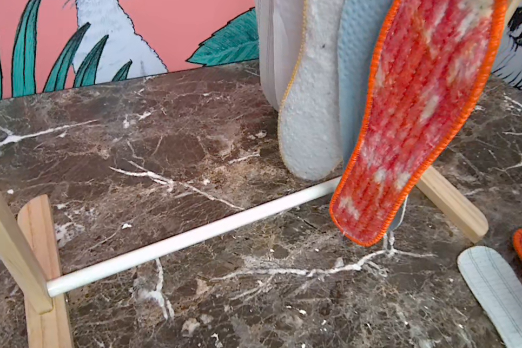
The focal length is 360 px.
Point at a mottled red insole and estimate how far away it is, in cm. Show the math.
Location: (444, 24)
Edge pixels: (371, 68), (471, 110)
Apparent span = √((471 - 371)² + (110 - 68)²) = 108 px
Real span ≈ 7.2 cm
Distance = focal length · real span / apparent span = 360 · 7.2 / 108 = 24.0 cm
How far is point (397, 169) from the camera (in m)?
0.29
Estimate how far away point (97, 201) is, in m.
0.39
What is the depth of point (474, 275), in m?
0.36
